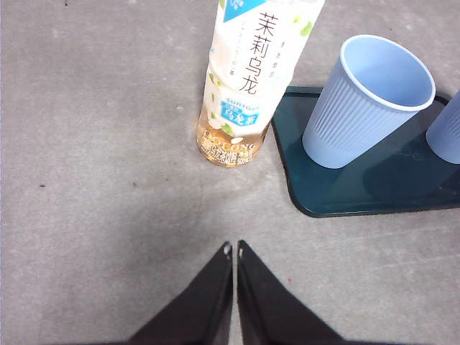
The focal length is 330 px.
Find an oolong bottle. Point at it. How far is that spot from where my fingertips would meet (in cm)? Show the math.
Where the fingertips would meet: pixel (238, 251), depth ~ 12.3 cm
Oolong bottle: pixel (248, 80), depth ~ 22.4 cm
Ahead = object depth - fingertip depth = 22.4 - 12.3 = 10.1 cm
Right of the fingertips ~ 0.8 cm
Down from the fingertips ~ -9.3 cm
Straight-line distance = sqrt(ahead**2 + right**2 + down**2) = sqrt(10.1**2 + 0.8**2 + (-9.3)**2) = 13.8 cm
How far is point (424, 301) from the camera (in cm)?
29.9
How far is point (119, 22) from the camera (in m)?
0.397
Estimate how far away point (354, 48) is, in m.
0.288
